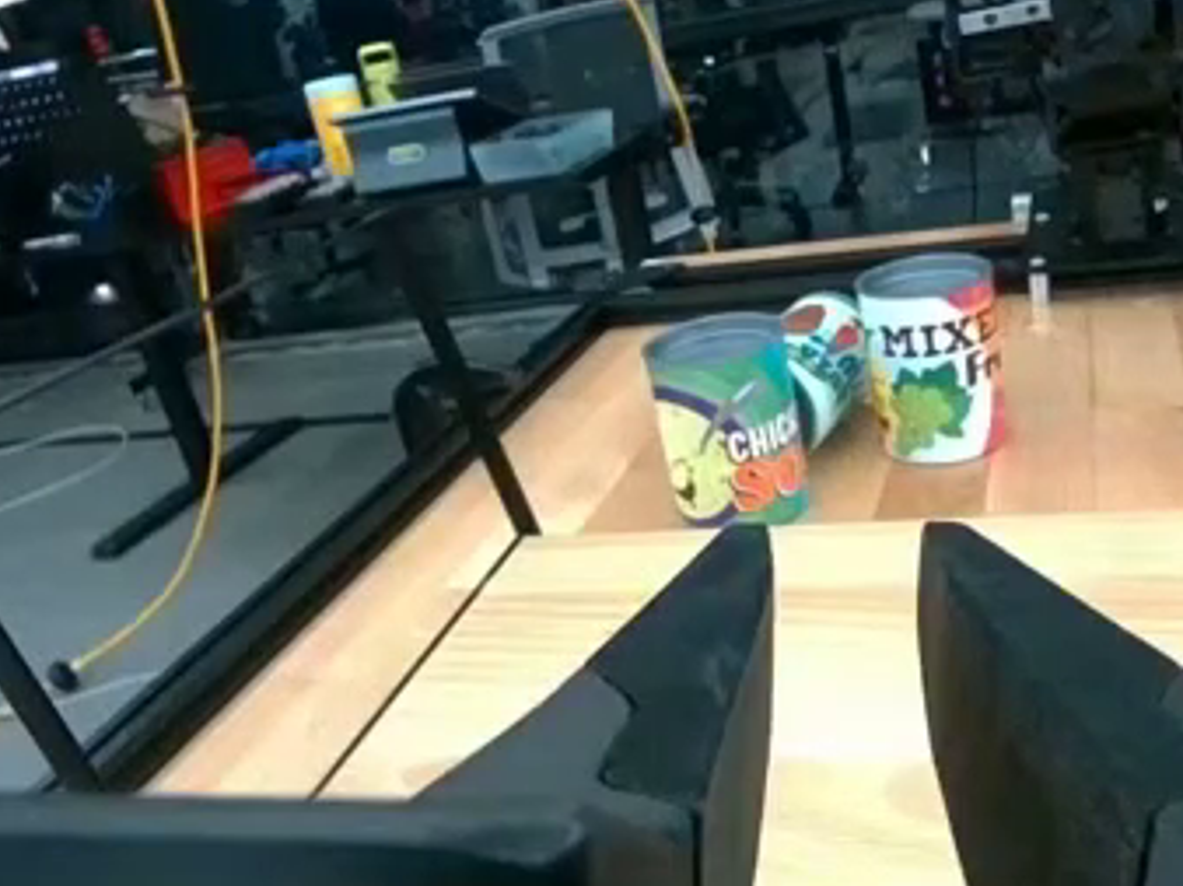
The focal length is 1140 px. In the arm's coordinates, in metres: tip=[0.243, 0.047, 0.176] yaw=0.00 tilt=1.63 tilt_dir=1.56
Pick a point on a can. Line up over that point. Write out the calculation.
Can: pixel (729, 414)
Going straight down, the gripper lands: below the picture
Error right in the picture ~ -0.031 m
Error up in the picture ~ 0.359 m
Picture right, in the arm's axes = (cos(yaw), sin(yaw)) = (cos(0.00), sin(0.00)) = (1.000, 0.000)
Picture up, in the arm's axes = (-sin(yaw), cos(yaw)) = (0.000, 1.000)
Move = error right * picture right + error up * picture up = -0.031 * (1.000, 0.000) + 0.359 * (0.000, 1.000) = (-0.031, 0.359) m
Goal = tip + move = (0.243, 0.047) + (-0.031, 0.359) = (0.212, 0.406) m
Length of the move = sqrt((-0.031)**2 + 0.359**2) = 0.360 m
Lined up before the move (within 0.02 m)? 0.360 >= 0.02, so no
